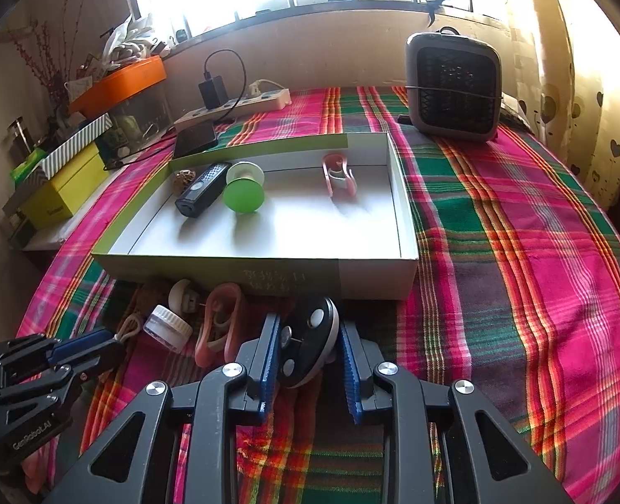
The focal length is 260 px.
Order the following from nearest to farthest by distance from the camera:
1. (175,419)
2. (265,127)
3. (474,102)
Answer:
(175,419) < (474,102) < (265,127)

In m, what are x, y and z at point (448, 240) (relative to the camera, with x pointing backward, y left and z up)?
(-0.157, -0.095, 0.008)

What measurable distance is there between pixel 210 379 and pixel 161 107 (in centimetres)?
72.8

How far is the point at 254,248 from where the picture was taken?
0.180m

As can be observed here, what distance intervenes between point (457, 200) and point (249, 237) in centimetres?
16.9

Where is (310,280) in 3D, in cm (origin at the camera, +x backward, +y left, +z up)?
(-13.1, 0.0, -1.5)

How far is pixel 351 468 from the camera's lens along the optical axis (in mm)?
82

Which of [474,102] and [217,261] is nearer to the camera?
[217,261]

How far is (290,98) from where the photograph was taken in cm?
46.9

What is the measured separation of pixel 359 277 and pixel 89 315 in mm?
233

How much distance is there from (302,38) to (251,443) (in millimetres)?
666

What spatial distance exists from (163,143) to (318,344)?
0.539 meters

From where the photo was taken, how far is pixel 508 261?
0.137 m

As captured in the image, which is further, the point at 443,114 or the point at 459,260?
the point at 443,114

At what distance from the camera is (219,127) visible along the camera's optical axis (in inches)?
15.95

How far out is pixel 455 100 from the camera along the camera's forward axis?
21.7cm

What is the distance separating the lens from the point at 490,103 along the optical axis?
0.198 m

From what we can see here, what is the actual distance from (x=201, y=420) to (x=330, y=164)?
207mm

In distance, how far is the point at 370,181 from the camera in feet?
0.691

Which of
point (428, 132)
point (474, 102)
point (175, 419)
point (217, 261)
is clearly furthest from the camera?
point (428, 132)

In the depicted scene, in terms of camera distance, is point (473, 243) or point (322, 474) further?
point (473, 243)

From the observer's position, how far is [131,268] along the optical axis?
0.512 feet

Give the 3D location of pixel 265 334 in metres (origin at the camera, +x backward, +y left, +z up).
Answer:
(-0.099, 0.018, -0.034)
